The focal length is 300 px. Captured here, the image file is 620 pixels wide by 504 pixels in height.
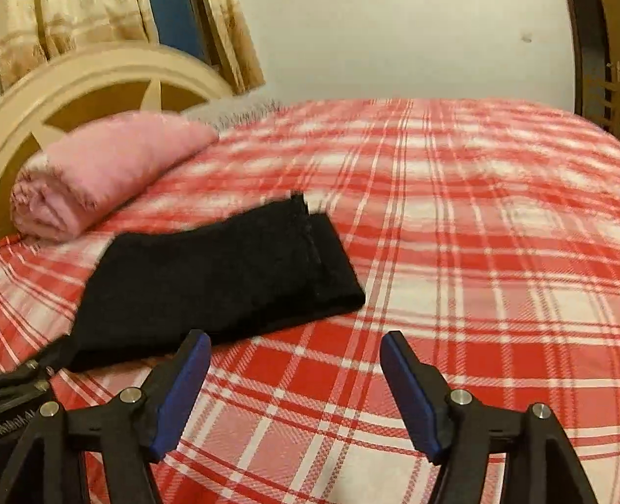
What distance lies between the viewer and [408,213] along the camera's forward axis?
15.30 inches

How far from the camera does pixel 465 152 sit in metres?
0.55

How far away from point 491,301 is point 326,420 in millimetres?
179

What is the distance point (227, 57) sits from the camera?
4.930 ft

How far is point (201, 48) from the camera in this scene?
1442 millimetres

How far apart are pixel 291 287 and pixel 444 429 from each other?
193mm

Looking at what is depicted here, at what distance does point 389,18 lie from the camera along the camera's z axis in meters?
1.45

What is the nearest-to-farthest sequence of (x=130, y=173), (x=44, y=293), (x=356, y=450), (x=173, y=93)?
1. (x=356, y=450)
2. (x=44, y=293)
3. (x=130, y=173)
4. (x=173, y=93)

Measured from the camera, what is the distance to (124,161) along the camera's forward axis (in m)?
0.56

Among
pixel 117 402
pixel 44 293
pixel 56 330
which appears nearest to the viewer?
pixel 117 402

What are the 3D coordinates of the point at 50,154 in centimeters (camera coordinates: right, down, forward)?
(-57.7, -22.3, 46.5)

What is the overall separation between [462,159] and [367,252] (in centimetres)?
34.9

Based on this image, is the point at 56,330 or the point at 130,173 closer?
the point at 56,330

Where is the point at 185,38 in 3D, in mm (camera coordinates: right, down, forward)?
(-695, -1237, 1310)

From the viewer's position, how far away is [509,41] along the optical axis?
1392 mm

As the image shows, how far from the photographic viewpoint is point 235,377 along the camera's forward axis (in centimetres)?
22.0

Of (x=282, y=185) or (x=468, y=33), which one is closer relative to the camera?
(x=282, y=185)

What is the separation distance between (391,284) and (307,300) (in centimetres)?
8.8

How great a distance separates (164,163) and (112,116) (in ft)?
1.88

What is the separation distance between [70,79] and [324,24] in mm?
1470

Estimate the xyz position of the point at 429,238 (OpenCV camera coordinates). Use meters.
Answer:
(0.141, -0.015, 0.337)

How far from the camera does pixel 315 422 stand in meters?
0.18
